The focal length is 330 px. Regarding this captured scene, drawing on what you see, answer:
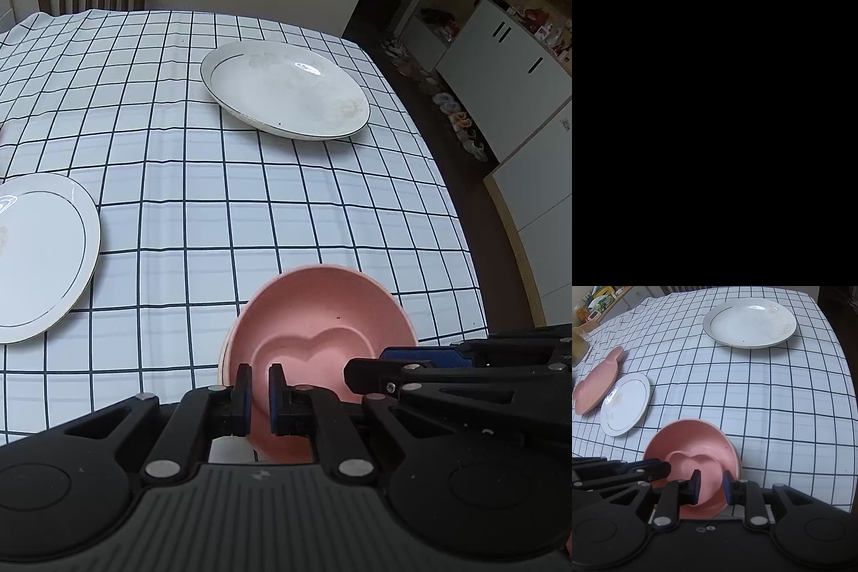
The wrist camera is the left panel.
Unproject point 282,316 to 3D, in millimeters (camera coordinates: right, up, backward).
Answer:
(-2, -17, -181)

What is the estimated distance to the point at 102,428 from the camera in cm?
7.2

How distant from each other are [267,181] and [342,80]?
207mm

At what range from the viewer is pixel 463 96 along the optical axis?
178.8 centimetres

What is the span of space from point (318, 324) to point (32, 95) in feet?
1.406

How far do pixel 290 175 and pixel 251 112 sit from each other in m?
0.096

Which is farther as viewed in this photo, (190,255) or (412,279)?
(412,279)

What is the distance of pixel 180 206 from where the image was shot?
269 millimetres

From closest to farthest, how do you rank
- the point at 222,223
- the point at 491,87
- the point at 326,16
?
the point at 222,223, the point at 326,16, the point at 491,87

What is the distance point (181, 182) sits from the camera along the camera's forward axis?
27.8cm

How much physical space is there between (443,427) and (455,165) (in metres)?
2.080

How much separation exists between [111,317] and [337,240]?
207 mm

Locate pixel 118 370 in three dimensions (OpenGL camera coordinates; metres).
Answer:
(-0.119, -0.061, -0.208)

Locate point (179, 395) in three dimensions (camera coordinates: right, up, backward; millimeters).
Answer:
(-75, -78, -216)

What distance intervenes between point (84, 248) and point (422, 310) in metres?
0.307

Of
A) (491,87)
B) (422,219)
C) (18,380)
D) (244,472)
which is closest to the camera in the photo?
(244,472)

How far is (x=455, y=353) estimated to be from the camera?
146 millimetres

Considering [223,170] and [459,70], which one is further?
[459,70]

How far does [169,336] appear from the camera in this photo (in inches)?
9.01

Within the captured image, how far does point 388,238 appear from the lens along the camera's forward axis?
1.064 ft

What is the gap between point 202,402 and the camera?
3.63 inches

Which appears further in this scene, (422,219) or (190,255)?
(422,219)

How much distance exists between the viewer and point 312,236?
297mm
